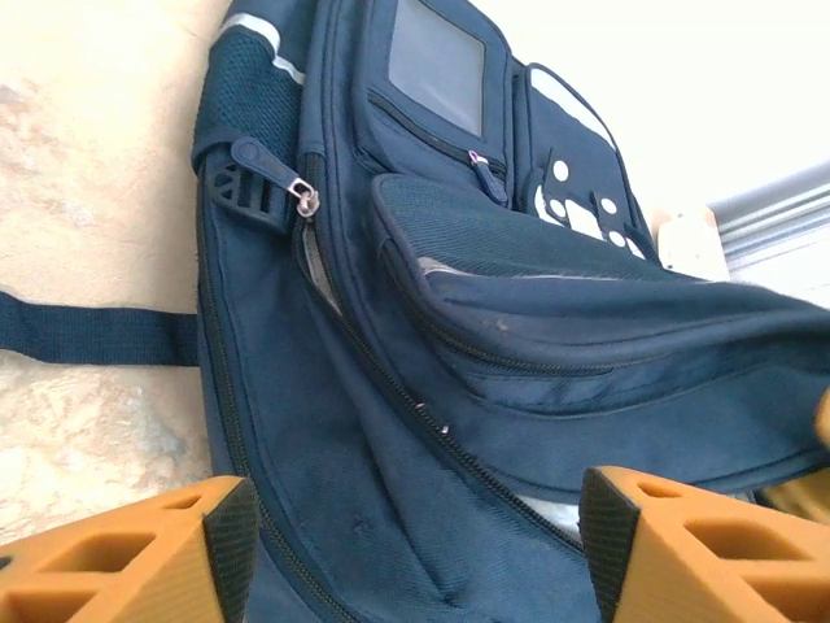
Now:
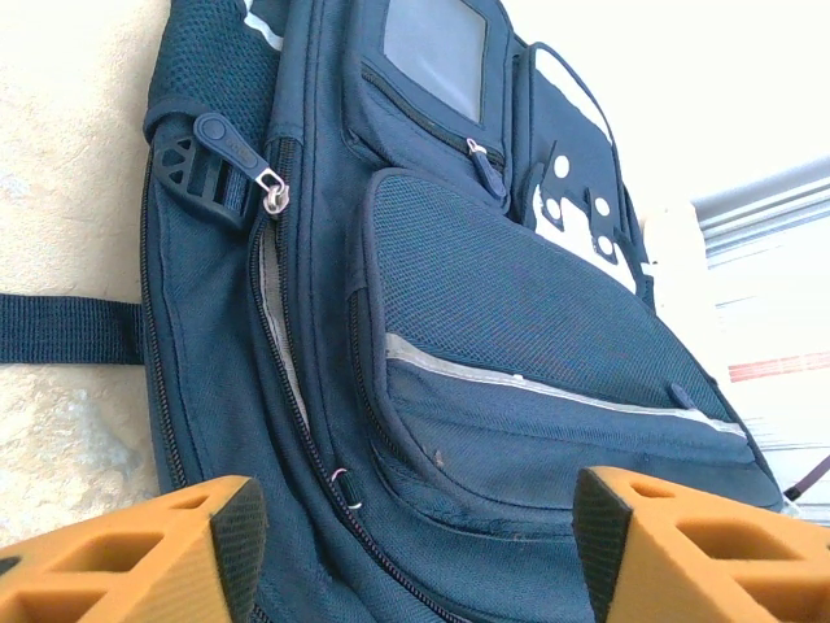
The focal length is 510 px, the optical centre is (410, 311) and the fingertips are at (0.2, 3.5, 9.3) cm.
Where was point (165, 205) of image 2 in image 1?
[219, 220]
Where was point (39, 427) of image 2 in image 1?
[104, 418]
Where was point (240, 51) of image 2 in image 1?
[271, 88]
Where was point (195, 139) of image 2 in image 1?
[235, 161]
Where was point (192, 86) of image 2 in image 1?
[235, 119]
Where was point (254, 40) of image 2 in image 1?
[282, 78]
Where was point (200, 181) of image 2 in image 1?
[247, 195]
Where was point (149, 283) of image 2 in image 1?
[212, 287]
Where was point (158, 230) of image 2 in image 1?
[216, 242]
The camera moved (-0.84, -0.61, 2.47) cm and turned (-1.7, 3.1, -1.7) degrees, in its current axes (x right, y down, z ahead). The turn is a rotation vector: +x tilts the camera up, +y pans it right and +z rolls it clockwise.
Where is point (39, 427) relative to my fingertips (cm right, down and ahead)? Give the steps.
In image 1: (104, 418)
Lens distortion: small
With the camera's turn undone = (104, 418) rotated by (1.7, -3.1, 1.7) degrees = (64, 396)
Shift in y = 396 - 427 = -31 px
Pixels from centre = 396 - 311 = 85 px
Depth = (focal length × move down - pixels from centre × move ahead) / shift = (510 × (-0.61) - 85 × 2.47) / (-31) = (-311.1 - 209.95) / (-31) = -521.05 / (-31) = 16.8 cm
Right of the camera ≈ -12.4 cm
Down from the camera ≈ 3.9 cm
Offset = (right, down, depth) - fingertips = (-12.4, 3.9, 16.8) - (0.2, 3.5, 9.3) = (-12.6, 0.4, 7.5) cm
Would closing now pinch that exact spot? no
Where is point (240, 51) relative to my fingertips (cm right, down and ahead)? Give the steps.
In image 1: (271, 88)
Lens distortion: small, but there's too little parallax to triangulate reliably
Depth by eye ≈ 19.5 cm
Right of the camera = (x - centre x) × depth / focal length = (240 - 410) × 19.5 / 510 = -6.5 cm
Down from the camera = (y - centre y) × depth / focal length = (51 - 311) × 19.5 / 510 = -9.9 cm
Offset = (right, down, depth) - fingertips = (-6.5, -9.9, 19.5) - (0.2, 3.5, 9.3) = (-6.7, -13.4, 10.2) cm
Would closing now pinch that exact spot? no
